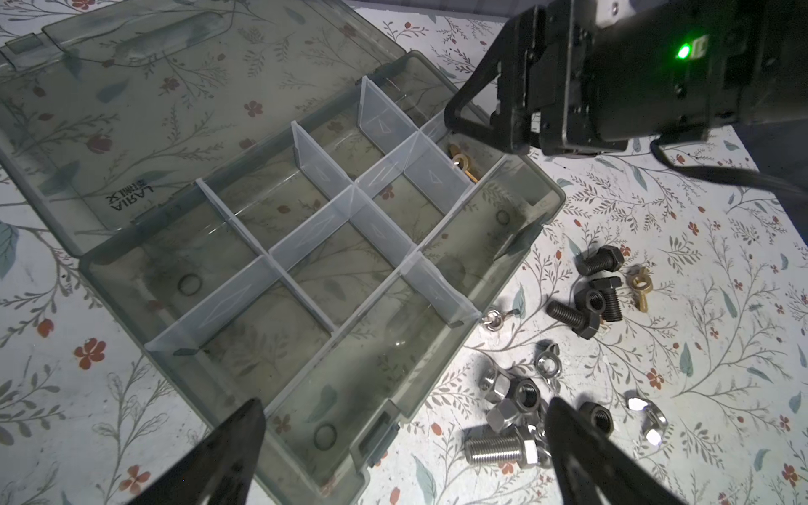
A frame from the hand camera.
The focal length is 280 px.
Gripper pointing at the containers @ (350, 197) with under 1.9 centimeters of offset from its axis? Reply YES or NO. NO
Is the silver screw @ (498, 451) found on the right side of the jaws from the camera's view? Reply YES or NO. YES
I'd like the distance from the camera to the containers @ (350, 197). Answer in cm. 20.8 centimeters
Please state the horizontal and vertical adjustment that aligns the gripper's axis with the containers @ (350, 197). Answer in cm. left 3.9 centimeters; up 2.8 centimeters
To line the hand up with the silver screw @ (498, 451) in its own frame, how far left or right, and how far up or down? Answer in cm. right 6.9 centimeters; down 12.7 centimeters
